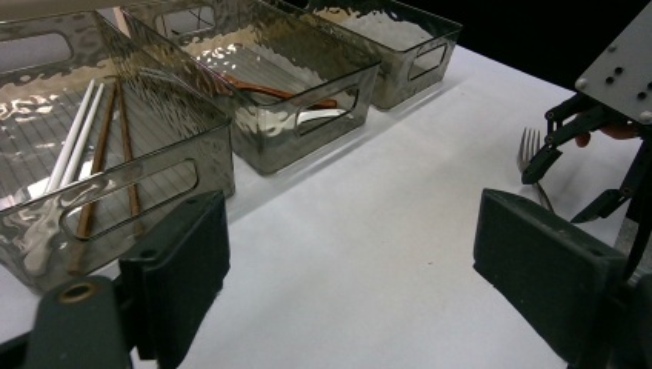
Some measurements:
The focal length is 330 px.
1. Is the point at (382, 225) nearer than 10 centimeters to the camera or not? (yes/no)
No
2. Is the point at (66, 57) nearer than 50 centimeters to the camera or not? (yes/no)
Yes
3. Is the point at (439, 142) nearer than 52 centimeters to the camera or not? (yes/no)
Yes
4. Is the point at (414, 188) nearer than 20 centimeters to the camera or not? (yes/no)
No
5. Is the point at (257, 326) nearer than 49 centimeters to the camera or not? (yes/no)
Yes
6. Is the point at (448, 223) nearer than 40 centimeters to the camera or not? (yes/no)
Yes
